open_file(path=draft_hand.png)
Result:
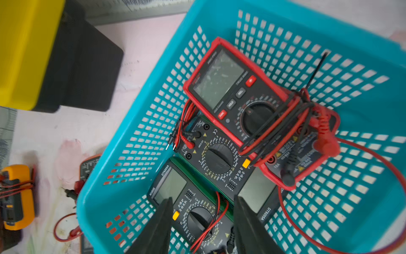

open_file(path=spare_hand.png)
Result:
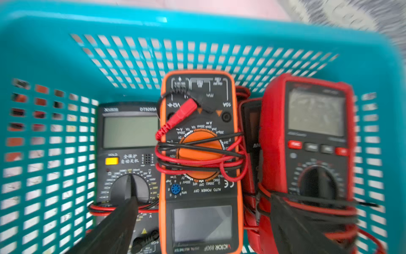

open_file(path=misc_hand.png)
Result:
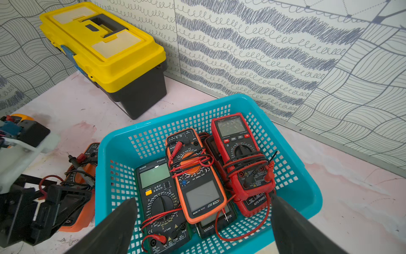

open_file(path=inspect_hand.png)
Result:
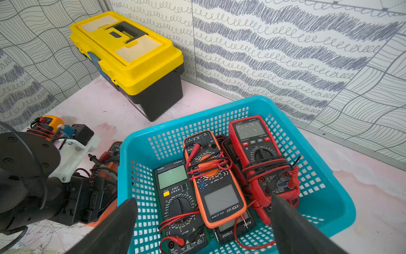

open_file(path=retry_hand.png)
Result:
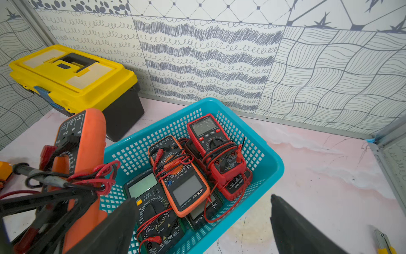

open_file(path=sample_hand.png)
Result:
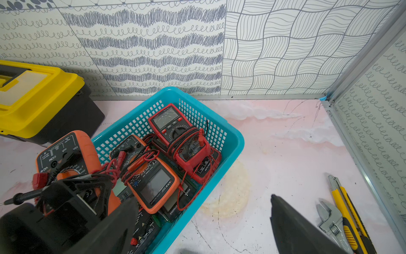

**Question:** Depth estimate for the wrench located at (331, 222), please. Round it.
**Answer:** About 29 centimetres.

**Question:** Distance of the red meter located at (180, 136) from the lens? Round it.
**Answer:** It's roughly 31 centimetres from the lens.

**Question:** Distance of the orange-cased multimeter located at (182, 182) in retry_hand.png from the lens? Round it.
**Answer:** Close to 30 centimetres.

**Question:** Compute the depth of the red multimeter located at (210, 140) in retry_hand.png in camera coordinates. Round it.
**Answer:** Its depth is about 34 centimetres.

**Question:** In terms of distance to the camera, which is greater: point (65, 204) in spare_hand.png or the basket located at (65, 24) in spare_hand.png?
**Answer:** Point (65, 204) in spare_hand.png, I'd say.

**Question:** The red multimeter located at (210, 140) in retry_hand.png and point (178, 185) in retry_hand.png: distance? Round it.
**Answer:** 12 centimetres

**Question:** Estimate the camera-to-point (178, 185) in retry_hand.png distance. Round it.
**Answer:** 30 centimetres or so.

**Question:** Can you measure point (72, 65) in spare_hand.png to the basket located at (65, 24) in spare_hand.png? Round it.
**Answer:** roughly 4 centimetres

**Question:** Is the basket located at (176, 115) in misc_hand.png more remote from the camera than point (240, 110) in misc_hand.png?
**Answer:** no

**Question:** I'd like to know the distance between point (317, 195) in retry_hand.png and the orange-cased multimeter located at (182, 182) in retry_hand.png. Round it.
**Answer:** Around 33 centimetres.

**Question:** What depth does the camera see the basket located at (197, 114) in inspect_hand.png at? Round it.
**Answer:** The camera is 33 centimetres from the basket located at (197, 114) in inspect_hand.png.

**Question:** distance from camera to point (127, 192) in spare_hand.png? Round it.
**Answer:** Point (127, 192) in spare_hand.png sits about 17 centimetres away.

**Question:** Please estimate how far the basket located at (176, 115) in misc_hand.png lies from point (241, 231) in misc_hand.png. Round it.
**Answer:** 24 centimetres

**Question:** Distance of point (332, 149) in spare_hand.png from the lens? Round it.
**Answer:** 13 centimetres, roughly.

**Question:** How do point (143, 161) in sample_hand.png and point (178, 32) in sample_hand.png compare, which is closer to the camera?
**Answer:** Closer: point (143, 161) in sample_hand.png

